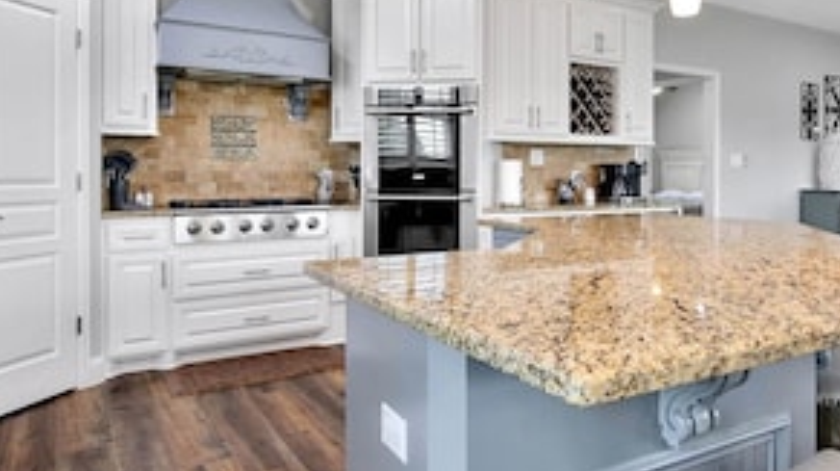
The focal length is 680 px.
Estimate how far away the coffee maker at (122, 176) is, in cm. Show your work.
Opposite edges: (121, 148), (118, 211)
True size ≈ 35.0 cm
Apparent size = √((121 - 118)² + (211 - 148)²) = 63 px
Distance from the camera = focal length · true size / apparent size = 680 · 35.0 / 63 = 377.8 cm
